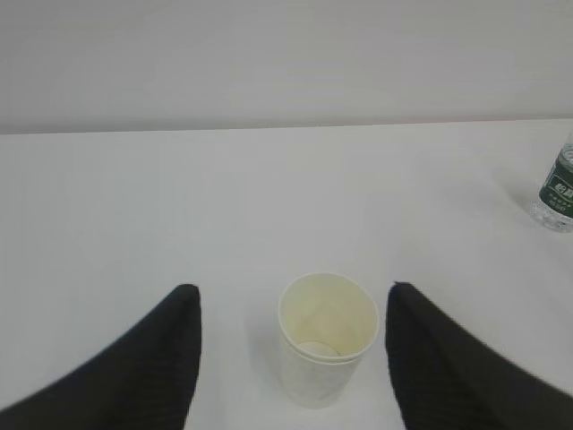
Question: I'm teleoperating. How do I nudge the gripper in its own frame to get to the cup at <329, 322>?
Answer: Right: 0.031 m, then down: 0.150 m, then forward: 0.201 m.

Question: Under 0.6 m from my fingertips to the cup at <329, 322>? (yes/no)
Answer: Yes.

